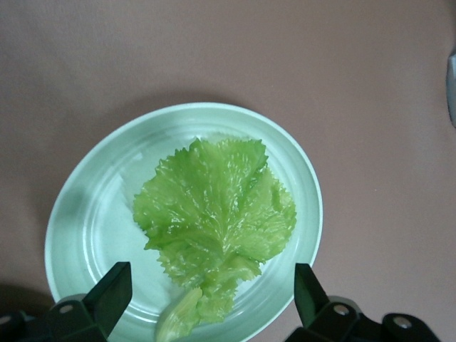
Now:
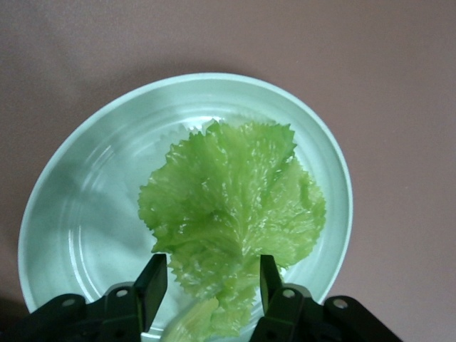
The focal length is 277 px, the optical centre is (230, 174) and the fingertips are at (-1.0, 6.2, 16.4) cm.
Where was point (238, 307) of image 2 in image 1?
[221, 297]
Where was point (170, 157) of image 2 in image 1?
[159, 170]
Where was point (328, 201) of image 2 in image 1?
[301, 203]
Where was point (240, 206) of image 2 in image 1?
[219, 210]
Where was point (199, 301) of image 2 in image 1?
[186, 290]
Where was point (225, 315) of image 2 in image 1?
[211, 304]
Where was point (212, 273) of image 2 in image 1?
[195, 266]
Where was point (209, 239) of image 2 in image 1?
[193, 237]
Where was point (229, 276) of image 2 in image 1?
[212, 269]
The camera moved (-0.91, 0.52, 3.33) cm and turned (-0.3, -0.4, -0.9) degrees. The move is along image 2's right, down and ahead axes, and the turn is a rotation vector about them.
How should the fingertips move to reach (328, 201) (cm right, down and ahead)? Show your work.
In image 1: (301, 203)
Lens distortion: small
Without the rotation = (301, 203) rotated by (0.3, 0.4, 0.9) degrees = (303, 203)
Parallax in x = 303 - 328 = -25 px
Pixels from centre = 303 - 230 = 73 px
Depth = (focal length * move right - pixels from centre * move ahead) / parallax = (277 * (-0.91) - 73 * 3.33) / (-25) = (-252.07 - 243.09) / (-25) = -495.16 / (-25) = 19.8 cm
Right of the camera = (x - centre x) * depth / focal length = (328 - 230) * 19.8 / 277 = 7.0 cm
Down from the camera = (y - centre y) * depth / focal length = (201 - 174) * 19.8 / 277 = 1.9 cm
Offset = (right, down, depth) - fingertips = (7.0, 1.9, 19.8) - (-1.0, 6.2, 16.4) = (8.0, -4.3, 3.4) cm
Would the fingertips close on that exact spot? no
